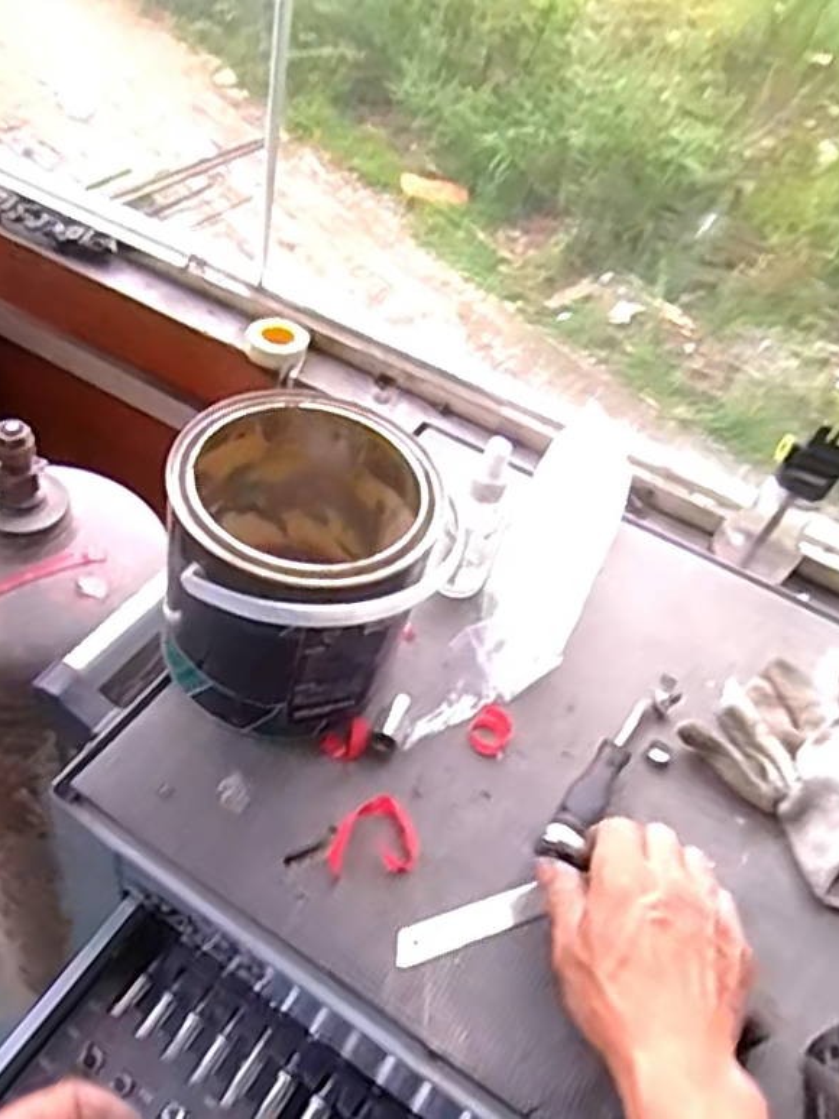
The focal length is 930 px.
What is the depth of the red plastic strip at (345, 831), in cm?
55.6
